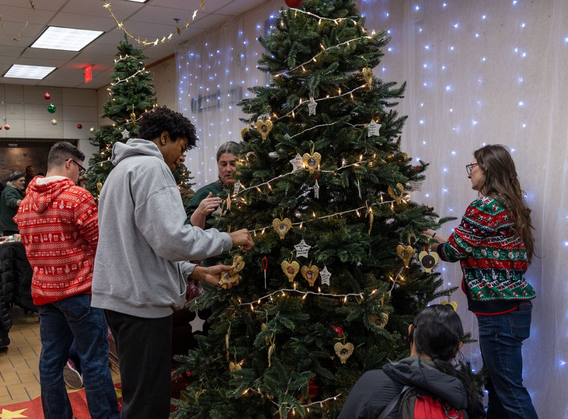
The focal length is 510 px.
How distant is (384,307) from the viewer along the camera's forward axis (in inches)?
76.8

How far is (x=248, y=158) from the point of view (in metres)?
2.32

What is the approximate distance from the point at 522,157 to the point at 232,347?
6.26ft

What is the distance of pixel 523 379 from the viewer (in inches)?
111

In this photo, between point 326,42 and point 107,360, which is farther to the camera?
point 107,360

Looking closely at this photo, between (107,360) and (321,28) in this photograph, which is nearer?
(321,28)

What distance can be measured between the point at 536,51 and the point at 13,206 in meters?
5.96

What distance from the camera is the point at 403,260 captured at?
6.83ft

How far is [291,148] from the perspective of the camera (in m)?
2.15

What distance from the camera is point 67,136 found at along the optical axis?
36.9ft

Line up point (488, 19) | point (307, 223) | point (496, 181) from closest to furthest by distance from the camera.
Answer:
point (307, 223)
point (496, 181)
point (488, 19)

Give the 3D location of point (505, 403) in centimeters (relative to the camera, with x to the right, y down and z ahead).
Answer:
(107, 94, 245)

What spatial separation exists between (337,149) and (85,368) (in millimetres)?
1758

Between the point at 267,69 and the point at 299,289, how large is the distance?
1018 mm

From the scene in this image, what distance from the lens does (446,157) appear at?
132 inches

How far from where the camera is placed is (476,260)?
97.9 inches

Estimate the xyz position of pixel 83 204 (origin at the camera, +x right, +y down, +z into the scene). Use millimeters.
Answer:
(-1059, -24, 2670)

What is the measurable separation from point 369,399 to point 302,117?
1.17m

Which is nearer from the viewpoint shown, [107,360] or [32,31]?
[107,360]

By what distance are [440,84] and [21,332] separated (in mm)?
4772

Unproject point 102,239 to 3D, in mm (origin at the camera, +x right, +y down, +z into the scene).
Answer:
(-692, 115, 1925)

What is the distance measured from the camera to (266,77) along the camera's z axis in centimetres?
529

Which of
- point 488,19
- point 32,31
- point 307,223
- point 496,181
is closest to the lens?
point 307,223
